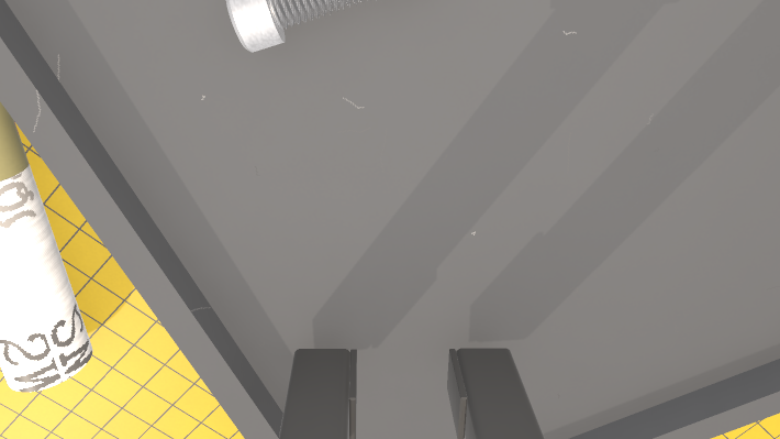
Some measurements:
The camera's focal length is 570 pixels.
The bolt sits 3.5 inches from the gripper's fingertips.
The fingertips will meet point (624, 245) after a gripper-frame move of 2.1 inches to the right, 1.1 inches up and 0.3 inches forward.
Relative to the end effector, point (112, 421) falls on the left.
